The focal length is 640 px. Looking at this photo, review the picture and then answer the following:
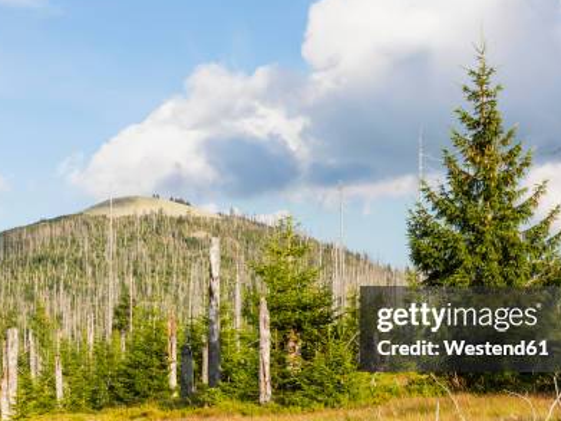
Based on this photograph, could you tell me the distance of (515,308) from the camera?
17.2 m

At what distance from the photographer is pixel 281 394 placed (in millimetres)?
23990

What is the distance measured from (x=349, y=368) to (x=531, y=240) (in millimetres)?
7816

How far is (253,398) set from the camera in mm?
24977

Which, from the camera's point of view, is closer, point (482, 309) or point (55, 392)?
point (482, 309)

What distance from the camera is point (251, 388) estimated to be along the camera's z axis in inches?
994

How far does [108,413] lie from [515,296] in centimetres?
1933

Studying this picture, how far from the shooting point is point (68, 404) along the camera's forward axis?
40.7 m

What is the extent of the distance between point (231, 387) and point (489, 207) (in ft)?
42.4

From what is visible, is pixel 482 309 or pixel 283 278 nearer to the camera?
pixel 482 309

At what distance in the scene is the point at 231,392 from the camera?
25.7 meters

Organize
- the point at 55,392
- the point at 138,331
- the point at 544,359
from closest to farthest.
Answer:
the point at 544,359 → the point at 138,331 → the point at 55,392

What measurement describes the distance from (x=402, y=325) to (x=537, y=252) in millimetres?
4414

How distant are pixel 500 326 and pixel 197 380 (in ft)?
93.9

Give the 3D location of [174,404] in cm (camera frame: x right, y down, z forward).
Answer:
(-440, 804, 2651)

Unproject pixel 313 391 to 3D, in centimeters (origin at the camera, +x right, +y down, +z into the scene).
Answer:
(117, 639, 2258)

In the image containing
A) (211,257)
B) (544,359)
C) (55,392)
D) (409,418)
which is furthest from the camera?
(55,392)

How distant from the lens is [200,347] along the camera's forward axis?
40.5 m

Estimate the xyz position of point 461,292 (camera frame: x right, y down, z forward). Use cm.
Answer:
(492, 223, 1746)

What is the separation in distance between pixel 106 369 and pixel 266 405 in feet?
70.4

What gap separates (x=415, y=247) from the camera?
18.3 m

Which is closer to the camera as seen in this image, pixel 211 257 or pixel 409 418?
pixel 409 418

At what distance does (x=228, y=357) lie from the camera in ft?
106
